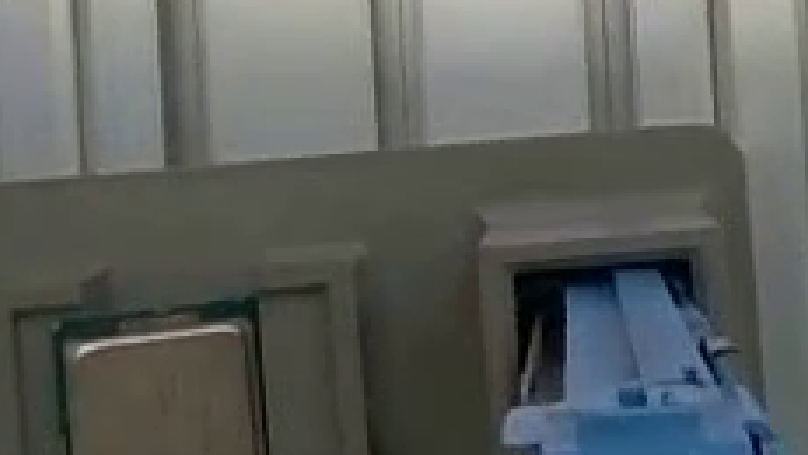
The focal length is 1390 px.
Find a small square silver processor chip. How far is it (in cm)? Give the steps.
Location: (162, 397)
Edge pixels: (68, 424), (257, 408)
Size in pixels = sqrt((257 - 68)^2 + (424 - 408)^2) = 190 px
Physical size: about 3.2 cm
Distance = focal length * physical size / size in pixels = 1390 * 3.2 / 190 = 23.4 cm
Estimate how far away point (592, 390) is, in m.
0.15
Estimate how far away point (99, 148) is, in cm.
26.0
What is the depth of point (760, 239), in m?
0.26
